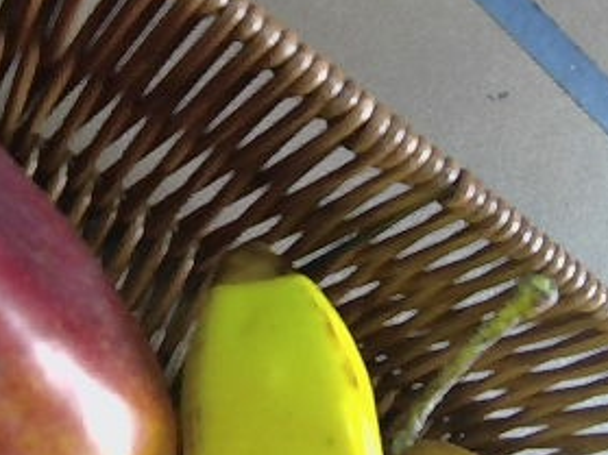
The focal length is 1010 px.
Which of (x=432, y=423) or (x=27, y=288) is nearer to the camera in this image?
(x=27, y=288)

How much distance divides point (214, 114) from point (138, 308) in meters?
0.04

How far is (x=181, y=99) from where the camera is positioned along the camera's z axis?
6.51 inches

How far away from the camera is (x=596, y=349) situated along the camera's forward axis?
0.663 ft

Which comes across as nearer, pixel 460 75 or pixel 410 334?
pixel 410 334

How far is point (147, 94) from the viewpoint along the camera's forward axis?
16.5cm

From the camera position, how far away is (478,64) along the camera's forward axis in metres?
0.23

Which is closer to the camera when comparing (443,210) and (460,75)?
(443,210)

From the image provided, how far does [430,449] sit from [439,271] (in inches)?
1.47

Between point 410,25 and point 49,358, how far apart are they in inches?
4.71

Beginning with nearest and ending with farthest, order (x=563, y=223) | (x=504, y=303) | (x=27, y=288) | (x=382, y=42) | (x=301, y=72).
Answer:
(x=27, y=288), (x=301, y=72), (x=504, y=303), (x=382, y=42), (x=563, y=223)

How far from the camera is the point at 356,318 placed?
19.6 cm

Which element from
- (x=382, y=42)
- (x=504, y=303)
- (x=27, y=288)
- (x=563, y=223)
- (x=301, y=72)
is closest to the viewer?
(x=27, y=288)

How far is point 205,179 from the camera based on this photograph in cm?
17.6

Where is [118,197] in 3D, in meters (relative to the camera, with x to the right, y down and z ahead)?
(-0.033, -0.005, 0.178)

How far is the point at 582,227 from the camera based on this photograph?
245mm

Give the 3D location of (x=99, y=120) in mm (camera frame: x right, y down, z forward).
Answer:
(-36, -19, 172)

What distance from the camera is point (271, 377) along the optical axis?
140mm

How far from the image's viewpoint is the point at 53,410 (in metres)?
0.13

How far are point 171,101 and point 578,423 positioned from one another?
0.11m

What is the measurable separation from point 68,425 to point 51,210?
0.03 m

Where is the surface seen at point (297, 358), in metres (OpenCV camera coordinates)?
(-0.001, 0.018, 0.141)

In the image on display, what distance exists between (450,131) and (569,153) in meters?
0.03
